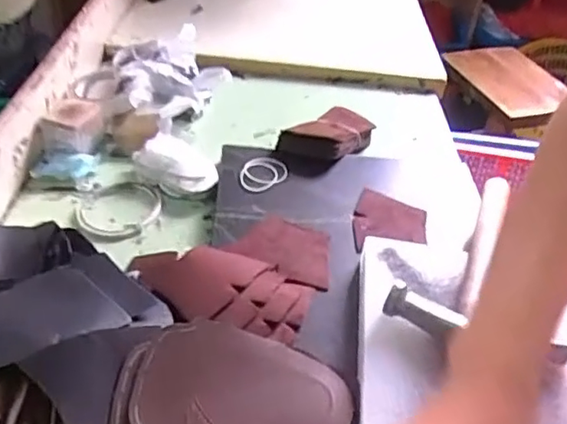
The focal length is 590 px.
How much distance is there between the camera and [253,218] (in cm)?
61.3

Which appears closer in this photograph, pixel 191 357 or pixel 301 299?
pixel 191 357

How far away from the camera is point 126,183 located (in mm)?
666

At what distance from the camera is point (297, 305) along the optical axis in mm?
518

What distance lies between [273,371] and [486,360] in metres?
0.182

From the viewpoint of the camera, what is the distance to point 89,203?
0.639 m

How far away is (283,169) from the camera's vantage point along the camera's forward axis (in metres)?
0.678

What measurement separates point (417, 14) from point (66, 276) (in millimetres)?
1905

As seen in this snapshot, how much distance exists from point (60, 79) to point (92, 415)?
0.443 m

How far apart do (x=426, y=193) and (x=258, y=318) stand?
0.641m

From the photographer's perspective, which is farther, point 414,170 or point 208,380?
point 414,170

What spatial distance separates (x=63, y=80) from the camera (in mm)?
713

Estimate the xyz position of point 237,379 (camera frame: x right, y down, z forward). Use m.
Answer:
(-0.035, 0.125, 0.449)

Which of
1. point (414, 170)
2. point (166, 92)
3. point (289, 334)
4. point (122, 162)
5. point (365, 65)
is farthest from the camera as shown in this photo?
point (365, 65)

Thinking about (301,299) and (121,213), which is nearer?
(301,299)

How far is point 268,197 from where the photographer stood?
644 millimetres

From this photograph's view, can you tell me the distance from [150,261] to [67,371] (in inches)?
6.38

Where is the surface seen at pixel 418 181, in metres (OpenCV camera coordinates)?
(0.237, -0.054, 1.042)

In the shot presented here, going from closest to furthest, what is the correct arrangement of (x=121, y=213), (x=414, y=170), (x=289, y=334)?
1. (x=289, y=334)
2. (x=121, y=213)
3. (x=414, y=170)

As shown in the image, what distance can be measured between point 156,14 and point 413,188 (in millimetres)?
545

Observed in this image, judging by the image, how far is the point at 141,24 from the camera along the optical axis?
94.2 centimetres

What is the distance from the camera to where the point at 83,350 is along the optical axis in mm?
443

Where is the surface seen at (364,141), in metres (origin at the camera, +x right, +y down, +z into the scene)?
(0.105, -0.093, 0.770)
